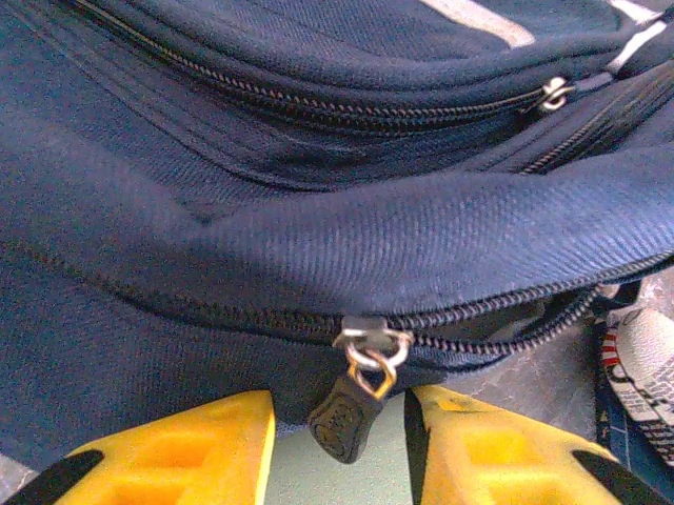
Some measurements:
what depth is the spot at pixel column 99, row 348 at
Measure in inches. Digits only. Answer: 3.3
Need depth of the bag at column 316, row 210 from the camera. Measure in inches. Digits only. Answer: 2.5
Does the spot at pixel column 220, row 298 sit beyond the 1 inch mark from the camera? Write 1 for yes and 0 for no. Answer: 1
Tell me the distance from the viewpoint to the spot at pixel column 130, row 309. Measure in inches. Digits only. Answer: 3.2
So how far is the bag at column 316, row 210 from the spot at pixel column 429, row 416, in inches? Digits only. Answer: 1.7
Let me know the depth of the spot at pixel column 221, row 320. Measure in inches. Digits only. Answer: 3.0
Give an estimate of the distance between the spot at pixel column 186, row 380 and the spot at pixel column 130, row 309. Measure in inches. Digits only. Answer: 0.7
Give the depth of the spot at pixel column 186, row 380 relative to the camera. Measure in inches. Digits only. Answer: 3.4
